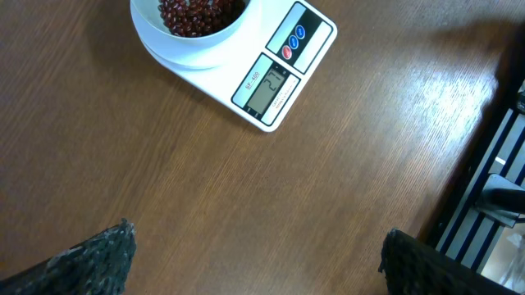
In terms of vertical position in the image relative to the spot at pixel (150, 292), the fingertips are further up.
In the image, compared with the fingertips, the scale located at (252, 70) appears higher.
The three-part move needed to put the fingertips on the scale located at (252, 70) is 12 millimeters left, 18 millimeters up and 242 millimeters forward.
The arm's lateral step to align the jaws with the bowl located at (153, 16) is 109 millimeters left.
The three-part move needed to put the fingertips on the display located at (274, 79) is 13 millimeters right, 8 millimeters up and 241 millimeters forward.
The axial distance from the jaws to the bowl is 223 millimeters.
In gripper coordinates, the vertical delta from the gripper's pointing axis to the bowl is 74 millimeters up.
